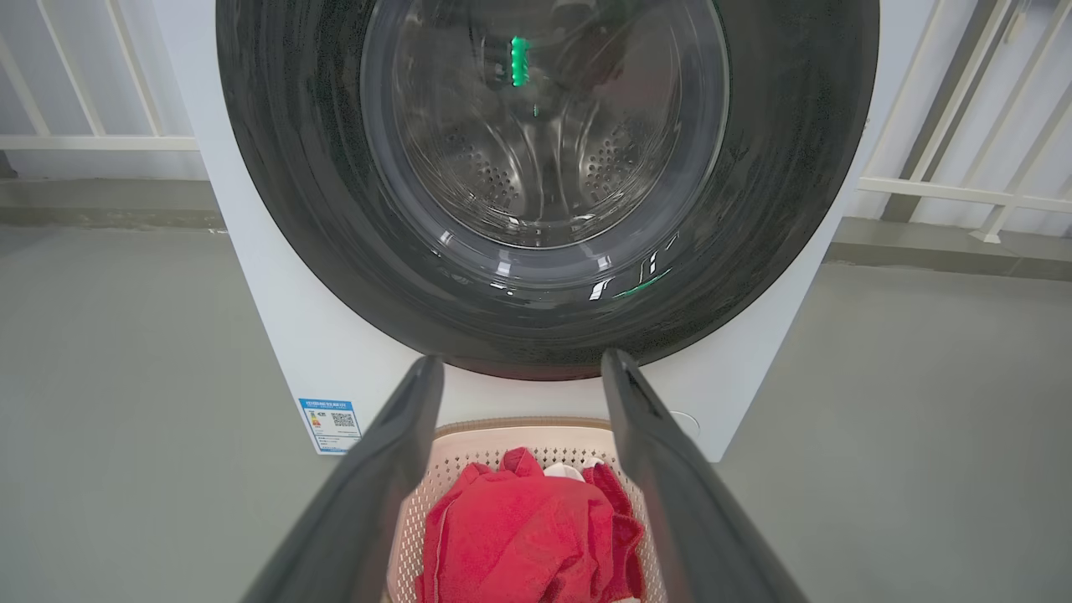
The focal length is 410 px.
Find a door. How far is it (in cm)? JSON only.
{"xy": [796, 167], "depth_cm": 30.3}
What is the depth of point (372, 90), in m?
0.310
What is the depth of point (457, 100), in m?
0.324
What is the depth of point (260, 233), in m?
0.359
